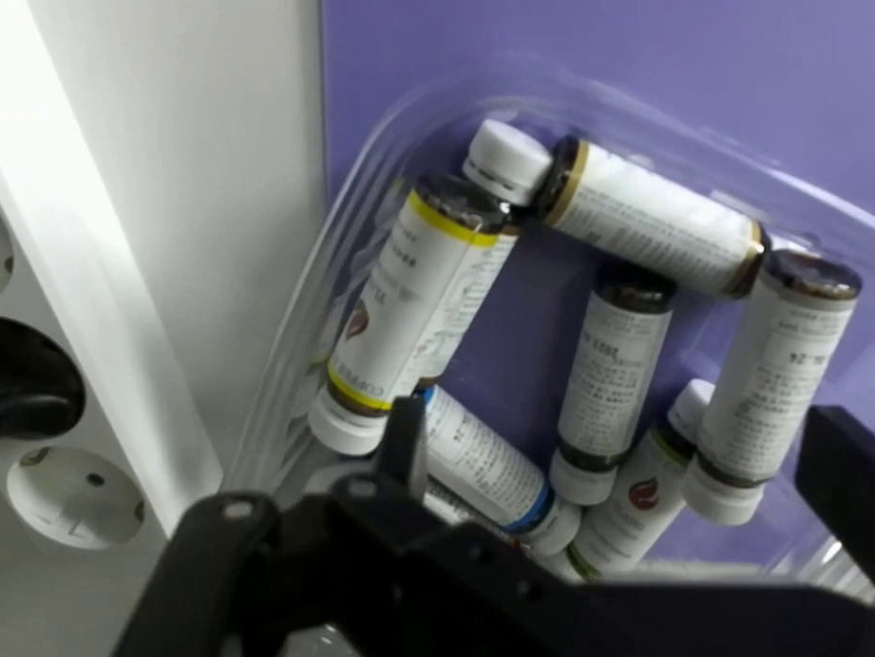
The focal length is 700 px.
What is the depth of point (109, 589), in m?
0.285
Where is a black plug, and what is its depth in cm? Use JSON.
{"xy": [7, 375], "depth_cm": 18.0}
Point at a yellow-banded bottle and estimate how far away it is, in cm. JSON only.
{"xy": [416, 305], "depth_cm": 16.9}
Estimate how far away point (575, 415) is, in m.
0.215
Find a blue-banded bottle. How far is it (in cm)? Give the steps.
Pixel: (488, 462)
Edge pixels: (468, 502), (513, 447)
Apparent size = √((513 - 468)² + (502 - 447)²) = 71 px
True size ≈ 2.4 cm
Depth = focal length × true size / apparent size = 700 × 2.4 / 71 = 23.7 cm
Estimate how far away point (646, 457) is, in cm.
22.6
